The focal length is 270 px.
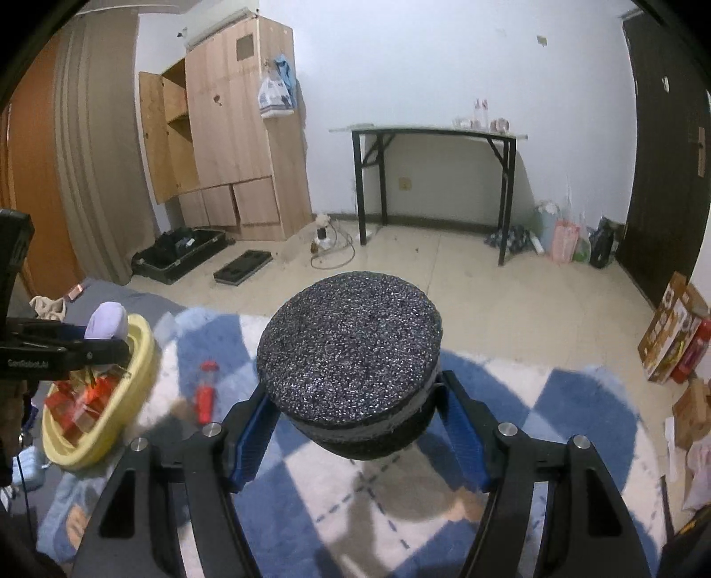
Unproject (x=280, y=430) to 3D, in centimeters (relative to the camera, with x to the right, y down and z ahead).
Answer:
(-7.8, 12.9, 25.3)

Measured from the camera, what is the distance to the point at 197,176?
5.986ft

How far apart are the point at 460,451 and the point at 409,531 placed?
0.15 m

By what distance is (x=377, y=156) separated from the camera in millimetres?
1595

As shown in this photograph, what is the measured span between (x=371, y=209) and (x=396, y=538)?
1.96 meters

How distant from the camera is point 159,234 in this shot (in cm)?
190.4

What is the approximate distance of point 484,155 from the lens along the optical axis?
143.0 cm

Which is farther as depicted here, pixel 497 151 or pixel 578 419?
pixel 497 151

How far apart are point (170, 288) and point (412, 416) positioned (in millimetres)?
1786

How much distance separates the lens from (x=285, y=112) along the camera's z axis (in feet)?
4.62

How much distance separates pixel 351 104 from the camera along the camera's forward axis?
1.49 m

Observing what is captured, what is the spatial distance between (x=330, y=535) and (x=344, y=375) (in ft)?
0.59

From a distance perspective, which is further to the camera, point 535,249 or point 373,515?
point 535,249

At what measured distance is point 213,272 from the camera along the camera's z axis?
5.054 feet

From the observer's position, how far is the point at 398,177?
172.1 centimetres

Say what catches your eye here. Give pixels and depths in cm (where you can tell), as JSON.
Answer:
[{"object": "red bottle", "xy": [207, 391], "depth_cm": 29.2}, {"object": "basin", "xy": [133, 391], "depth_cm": 25.6}, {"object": "wooden wardrobe", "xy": [231, 146], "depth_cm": 148.9}, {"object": "black folding table", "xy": [435, 134]}]

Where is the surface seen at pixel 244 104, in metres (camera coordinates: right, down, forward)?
(-0.712, -1.267, 1.293)

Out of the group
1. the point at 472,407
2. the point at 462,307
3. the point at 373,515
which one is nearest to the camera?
the point at 472,407
